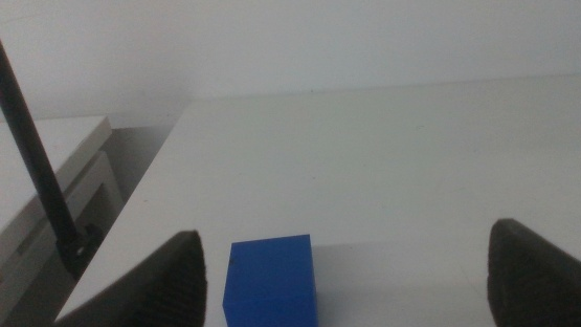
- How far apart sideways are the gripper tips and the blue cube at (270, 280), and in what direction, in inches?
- Left 1.6 inches.
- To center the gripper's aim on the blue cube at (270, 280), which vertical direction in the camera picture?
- Down.
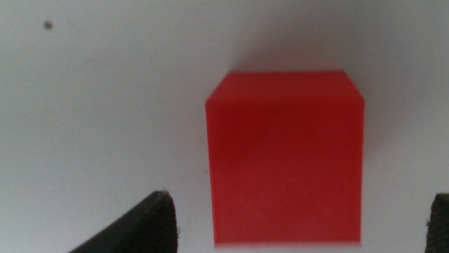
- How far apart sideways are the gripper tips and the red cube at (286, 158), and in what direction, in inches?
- Left 0.2 inches.
